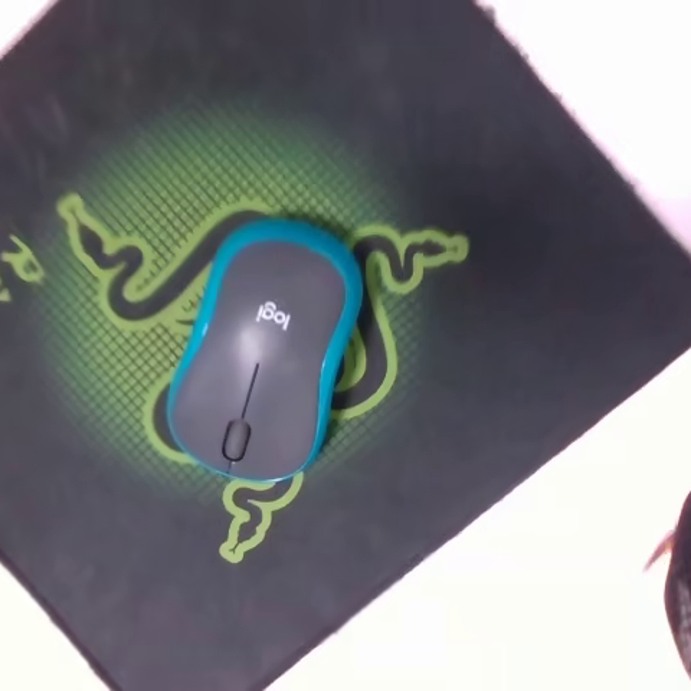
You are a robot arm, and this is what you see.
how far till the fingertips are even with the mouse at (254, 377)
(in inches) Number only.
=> 6.7
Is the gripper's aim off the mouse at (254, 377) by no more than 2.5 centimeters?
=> Nope.
